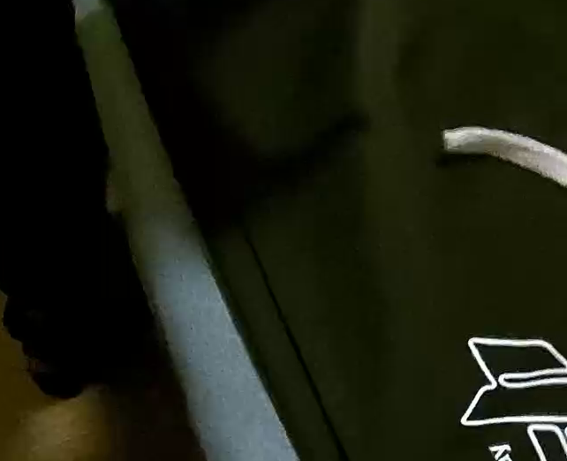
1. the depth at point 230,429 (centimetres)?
Roughly 16.9 centimetres.
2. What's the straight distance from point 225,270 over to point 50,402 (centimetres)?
59.8 centimetres or so.
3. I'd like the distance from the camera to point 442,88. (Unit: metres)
It's 0.251 metres away.
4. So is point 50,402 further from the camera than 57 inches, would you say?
no
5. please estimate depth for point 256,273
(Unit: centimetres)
Roughly 19.9 centimetres.
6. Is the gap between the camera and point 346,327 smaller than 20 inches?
yes
